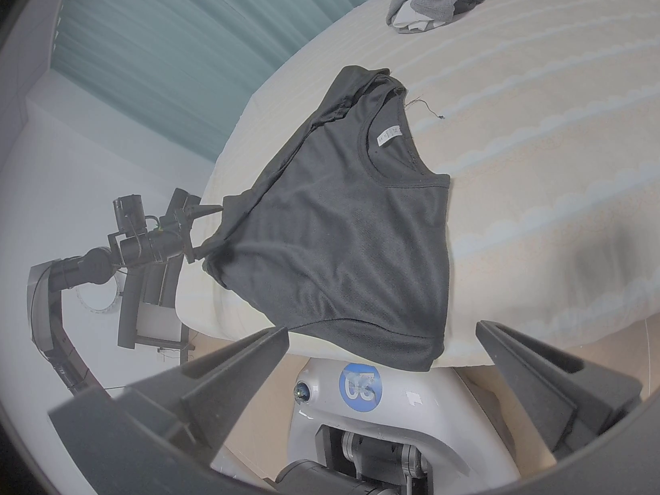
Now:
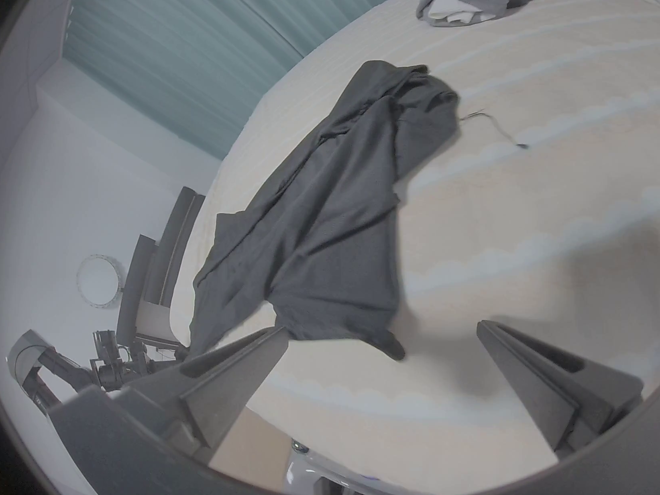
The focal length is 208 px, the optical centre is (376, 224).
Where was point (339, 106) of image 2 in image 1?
[325, 102]
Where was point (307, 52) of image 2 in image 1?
[292, 53]
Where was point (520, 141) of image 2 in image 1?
[440, 114]
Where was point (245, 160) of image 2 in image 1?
[243, 153]
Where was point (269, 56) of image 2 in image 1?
[256, 57]
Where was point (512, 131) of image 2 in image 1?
[436, 109]
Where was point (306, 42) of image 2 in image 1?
[290, 43]
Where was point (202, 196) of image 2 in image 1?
[194, 196]
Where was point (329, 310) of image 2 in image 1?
[323, 231]
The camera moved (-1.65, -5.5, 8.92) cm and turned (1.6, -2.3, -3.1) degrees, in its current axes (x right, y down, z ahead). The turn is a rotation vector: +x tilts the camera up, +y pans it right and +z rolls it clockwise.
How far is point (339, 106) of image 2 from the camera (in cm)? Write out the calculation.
In image 1: (325, 102)
Lens distortion: too large to triangulate
Depth ≈ 25.7 cm
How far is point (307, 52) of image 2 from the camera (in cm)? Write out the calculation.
In image 1: (292, 53)
Lens distortion: too large to triangulate
Depth ≈ 116.4 cm
